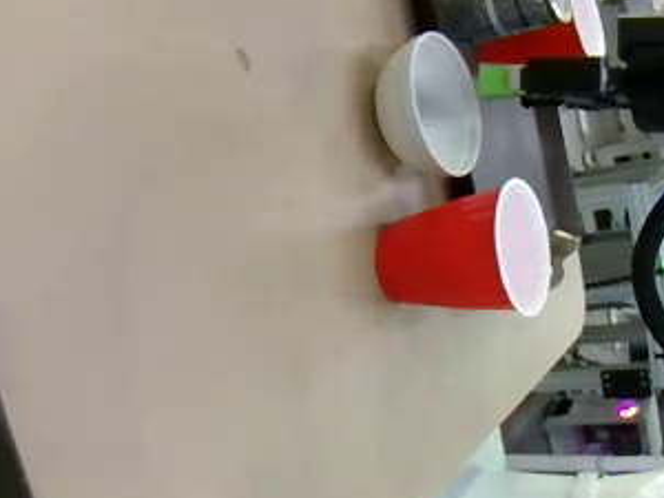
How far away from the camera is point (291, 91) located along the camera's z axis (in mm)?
529

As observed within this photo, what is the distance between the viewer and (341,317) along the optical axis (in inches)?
21.63

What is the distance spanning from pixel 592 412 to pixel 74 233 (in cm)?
293.5

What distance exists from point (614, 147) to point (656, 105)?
4.043 m

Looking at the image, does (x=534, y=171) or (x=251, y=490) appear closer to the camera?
(x=251, y=490)

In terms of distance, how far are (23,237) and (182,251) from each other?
0.103 metres

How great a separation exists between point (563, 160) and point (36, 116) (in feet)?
2.275

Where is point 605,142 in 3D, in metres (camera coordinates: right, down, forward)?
(1.521, -0.621, 4.312)

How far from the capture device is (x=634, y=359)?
2568 millimetres

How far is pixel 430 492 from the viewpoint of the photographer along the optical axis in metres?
0.623

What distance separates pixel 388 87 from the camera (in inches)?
22.83

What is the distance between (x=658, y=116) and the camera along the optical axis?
1.787 ft

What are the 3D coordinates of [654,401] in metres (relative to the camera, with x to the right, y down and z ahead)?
(1.126, 0.514, 2.612)

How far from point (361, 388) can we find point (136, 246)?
0.726 feet

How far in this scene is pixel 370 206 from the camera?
0.594 metres

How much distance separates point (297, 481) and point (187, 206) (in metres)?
0.186

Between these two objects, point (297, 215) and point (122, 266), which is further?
point (297, 215)

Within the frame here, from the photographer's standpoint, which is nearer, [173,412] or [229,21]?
[173,412]

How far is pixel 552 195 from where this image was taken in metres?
0.914

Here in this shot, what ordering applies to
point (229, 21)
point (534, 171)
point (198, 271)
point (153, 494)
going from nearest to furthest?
point (153, 494) < point (198, 271) < point (229, 21) < point (534, 171)

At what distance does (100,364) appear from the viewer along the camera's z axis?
376 millimetres

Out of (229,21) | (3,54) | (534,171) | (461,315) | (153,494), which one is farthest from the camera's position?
(534,171)

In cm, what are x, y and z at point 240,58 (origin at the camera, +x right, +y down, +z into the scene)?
(-5.7, -11.9, 48.9)
